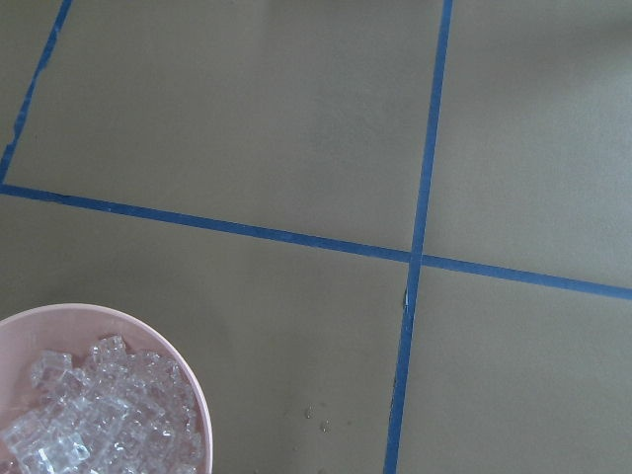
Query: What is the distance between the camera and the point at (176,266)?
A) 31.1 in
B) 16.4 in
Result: B
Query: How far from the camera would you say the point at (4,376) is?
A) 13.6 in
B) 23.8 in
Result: A
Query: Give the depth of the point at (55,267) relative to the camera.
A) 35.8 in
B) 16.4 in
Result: B
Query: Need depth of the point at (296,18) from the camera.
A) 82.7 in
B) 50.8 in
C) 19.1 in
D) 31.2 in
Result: C
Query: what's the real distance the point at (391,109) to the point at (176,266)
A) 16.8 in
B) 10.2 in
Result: B
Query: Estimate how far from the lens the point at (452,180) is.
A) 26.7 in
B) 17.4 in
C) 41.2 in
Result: B
